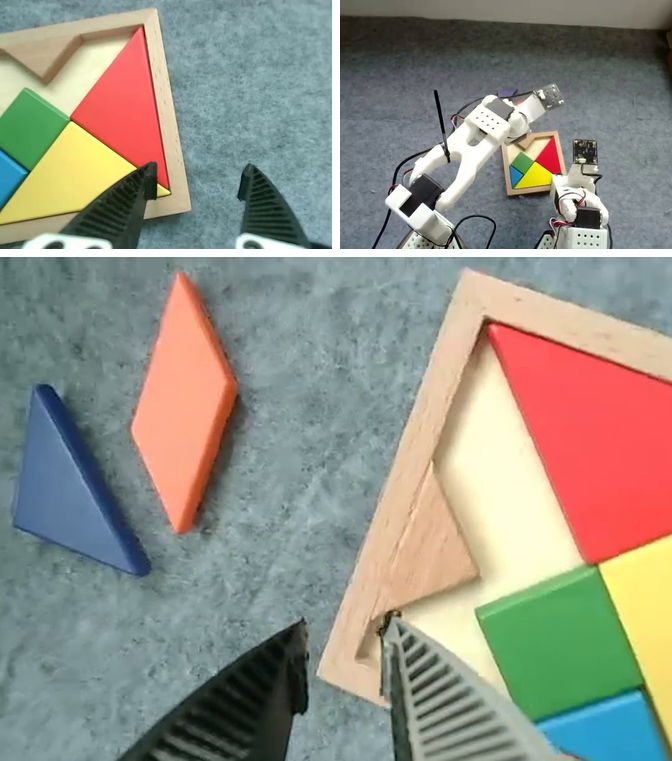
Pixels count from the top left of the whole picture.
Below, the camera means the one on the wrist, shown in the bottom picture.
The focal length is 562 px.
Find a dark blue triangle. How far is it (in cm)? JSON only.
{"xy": [66, 486], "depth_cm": 17.9}
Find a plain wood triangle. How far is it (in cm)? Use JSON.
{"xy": [429, 556], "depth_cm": 16.8}
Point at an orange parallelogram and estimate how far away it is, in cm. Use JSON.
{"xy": [186, 399], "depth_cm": 16.8}
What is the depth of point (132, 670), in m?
0.196
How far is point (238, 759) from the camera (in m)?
0.089
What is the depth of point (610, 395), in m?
0.148
